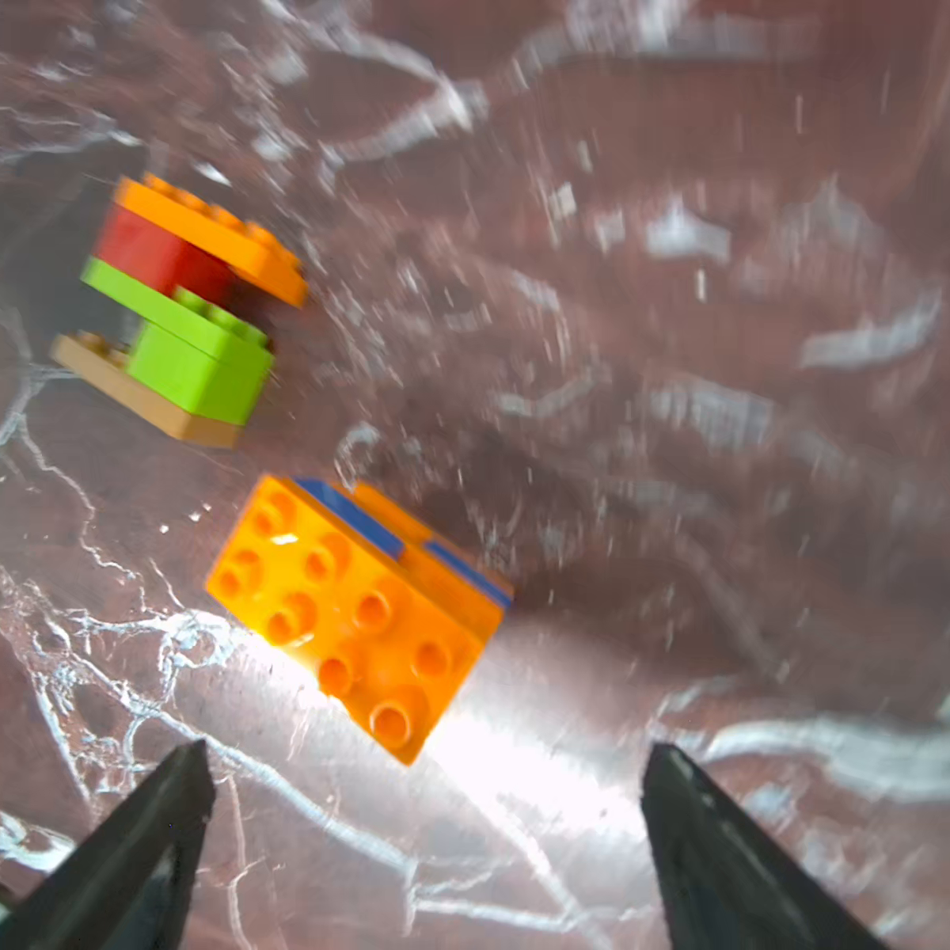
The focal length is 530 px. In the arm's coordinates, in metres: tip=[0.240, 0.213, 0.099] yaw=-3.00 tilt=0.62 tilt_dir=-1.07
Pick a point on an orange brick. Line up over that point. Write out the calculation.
Orange brick: pixel (336, 605)
Where the gripper would land: (447, 732)
Gap right in the image ≈ -0.026 m
Gap up in the image ≈ 0.024 m
Image right, in the arm's axes = (cos(yaw), sin(yaw)) = (cos(-3.00), sin(-3.00)) = (-0.990, -0.141)
Image up, in the arm's axes = (-sin(yaw), cos(yaw)) = (0.141, -0.990)
Move = gap right × image right + gap up × image up = -0.026 × (-0.990, -0.141) + 0.024 × (0.141, -0.990) = (0.029, -0.020) m
Goal = tip + move = (0.240, 0.213) + (0.029, -0.020) = (0.269, 0.193) m
Distance to move = √(0.029² + (-0.020)²) = 0.035 m
Lined up to begin with (within 0.02 m)? 0.035 ≥ 0.02, so no
